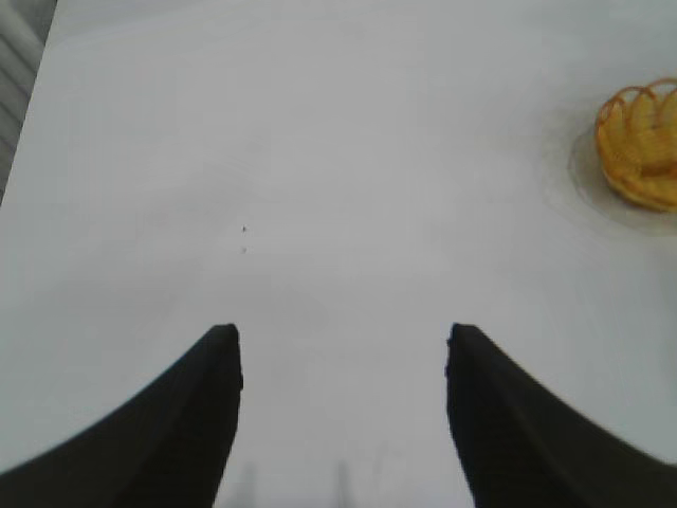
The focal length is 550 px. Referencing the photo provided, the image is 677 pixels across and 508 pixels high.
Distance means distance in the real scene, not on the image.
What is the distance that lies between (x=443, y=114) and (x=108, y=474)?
46.6 centimetres

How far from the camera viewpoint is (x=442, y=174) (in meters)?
0.465

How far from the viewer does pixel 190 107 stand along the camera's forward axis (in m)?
0.510

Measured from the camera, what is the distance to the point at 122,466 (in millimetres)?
69

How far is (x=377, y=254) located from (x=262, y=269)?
91 millimetres

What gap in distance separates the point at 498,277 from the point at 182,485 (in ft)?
1.197

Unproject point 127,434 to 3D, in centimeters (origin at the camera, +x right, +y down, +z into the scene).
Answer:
(-3.1, 2.7, 7.7)

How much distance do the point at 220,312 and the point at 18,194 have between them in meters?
0.216

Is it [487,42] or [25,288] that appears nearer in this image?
[25,288]

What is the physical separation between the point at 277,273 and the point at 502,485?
349mm

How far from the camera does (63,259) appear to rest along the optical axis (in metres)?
0.441

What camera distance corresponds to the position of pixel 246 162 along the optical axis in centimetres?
47.9

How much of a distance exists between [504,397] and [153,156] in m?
0.453

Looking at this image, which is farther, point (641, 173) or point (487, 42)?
point (487, 42)

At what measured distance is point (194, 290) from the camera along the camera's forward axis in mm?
424

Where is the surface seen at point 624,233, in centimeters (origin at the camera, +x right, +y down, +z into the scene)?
(21.9, -0.5, 43.2)

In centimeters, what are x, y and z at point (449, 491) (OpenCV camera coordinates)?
(6.6, 16.1, 35.2)

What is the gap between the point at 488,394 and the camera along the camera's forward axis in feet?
0.314

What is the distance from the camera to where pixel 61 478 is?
0.066 meters

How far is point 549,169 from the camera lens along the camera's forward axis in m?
0.463
